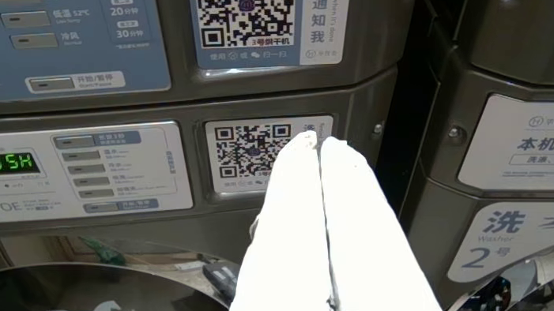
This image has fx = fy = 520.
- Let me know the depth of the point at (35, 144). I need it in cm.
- 39.4 centimetres
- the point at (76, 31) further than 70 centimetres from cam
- no
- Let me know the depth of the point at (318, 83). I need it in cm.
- 38.6 centimetres
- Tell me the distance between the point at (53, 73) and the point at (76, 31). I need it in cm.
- 3.8 centimetres
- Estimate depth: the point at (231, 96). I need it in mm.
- 387 millimetres
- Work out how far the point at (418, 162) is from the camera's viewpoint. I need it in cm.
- 52.6 centimetres
